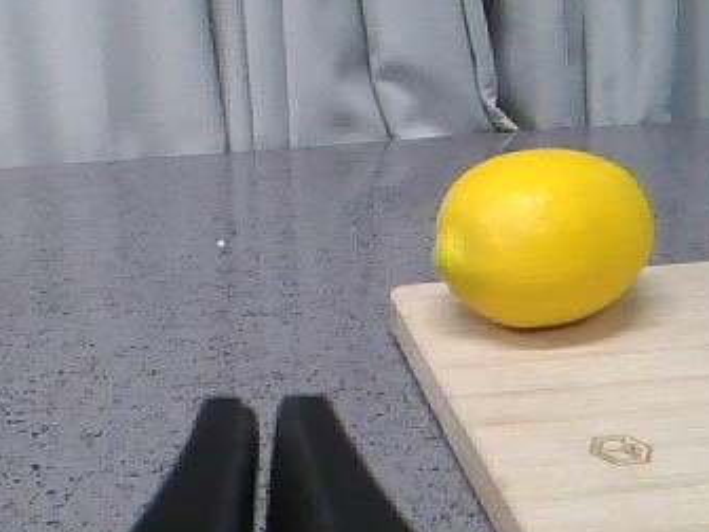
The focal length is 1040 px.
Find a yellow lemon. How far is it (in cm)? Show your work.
Position in the image: (545, 233)
Edges: (435, 237), (653, 237)
Size in pixels = 653 - 435 = 218 px
True size ≈ 7.8 cm
Depth = focal length × true size / size in pixels = 1040 × 7.8 / 218 = 37.2 cm
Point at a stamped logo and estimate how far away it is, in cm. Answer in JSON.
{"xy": [610, 448], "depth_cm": 30.3}
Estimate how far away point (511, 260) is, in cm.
35.3
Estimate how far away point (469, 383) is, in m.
0.344
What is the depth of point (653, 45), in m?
0.751
